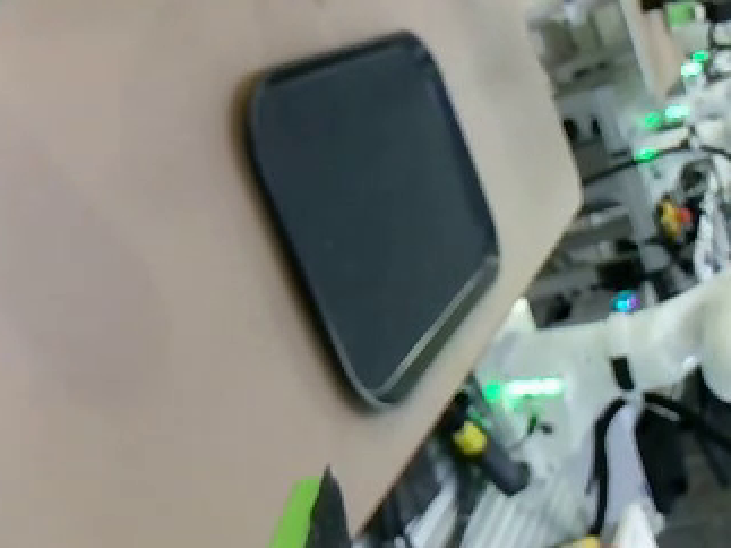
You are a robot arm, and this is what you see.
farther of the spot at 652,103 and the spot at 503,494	the spot at 652,103
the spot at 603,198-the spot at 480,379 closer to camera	the spot at 480,379
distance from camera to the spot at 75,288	40 centimetres
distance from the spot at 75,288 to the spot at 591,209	237 centimetres
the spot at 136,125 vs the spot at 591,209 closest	the spot at 136,125
